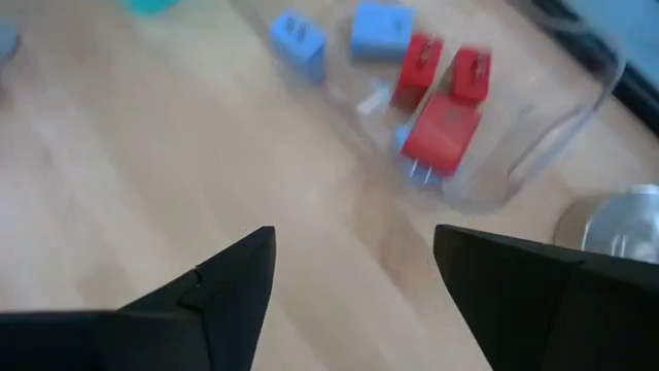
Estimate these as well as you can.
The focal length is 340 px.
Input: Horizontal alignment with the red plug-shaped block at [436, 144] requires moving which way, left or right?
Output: Right, I think.
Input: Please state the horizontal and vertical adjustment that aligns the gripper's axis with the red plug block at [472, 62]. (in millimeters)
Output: Shift 109 millimeters to the right and 52 millimeters up.
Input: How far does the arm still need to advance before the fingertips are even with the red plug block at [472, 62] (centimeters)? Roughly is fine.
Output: 20 centimeters in the pointing direction.
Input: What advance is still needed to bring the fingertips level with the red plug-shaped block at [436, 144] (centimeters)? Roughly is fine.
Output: The red plug-shaped block at [436, 144]: 16 centimeters.
